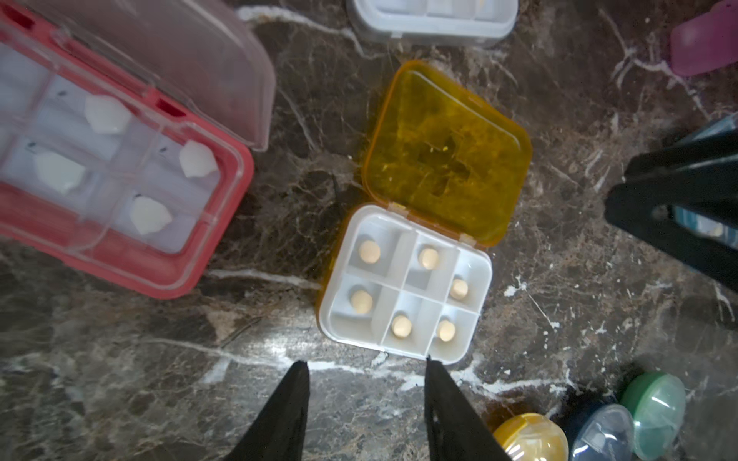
Query: Distance of pixel 594,58 from camera < 400 mm?
Result: Yes.
Query: Is the camera closer to pixel 187,71 than to pixel 170,244?
Result: Yes.
Query: Which one is deeper in the image, pixel 466,327 or pixel 612,297?
Result: Pixel 612,297.
Query: Looking at this photo, is pixel 222,209 farther from the camera than pixel 602,186?
Result: No.
Query: how far away is pixel 222,209 from pixel 466,327
Result: 145 mm.
